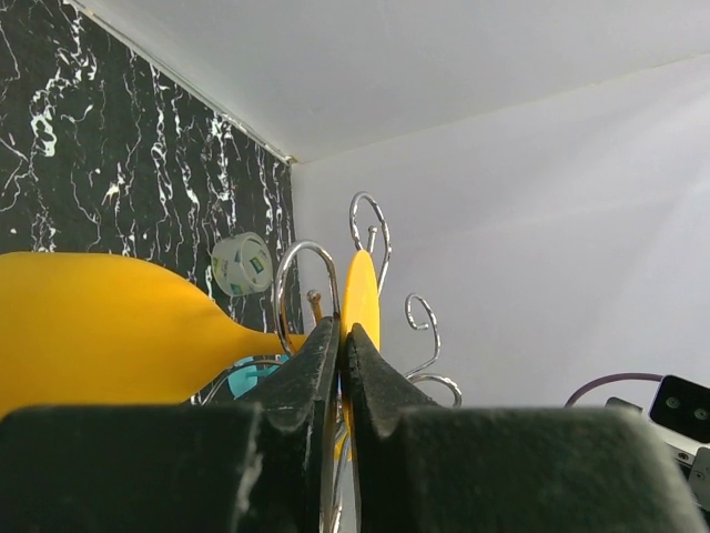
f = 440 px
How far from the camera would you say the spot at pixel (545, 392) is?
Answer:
0.732 meters
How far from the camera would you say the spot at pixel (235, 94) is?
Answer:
0.741 meters
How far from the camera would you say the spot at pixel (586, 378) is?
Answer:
0.711 meters
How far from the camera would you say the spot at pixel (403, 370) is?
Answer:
0.838 meters
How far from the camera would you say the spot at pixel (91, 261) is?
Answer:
0.189 meters
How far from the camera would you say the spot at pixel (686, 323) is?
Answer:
0.673 meters
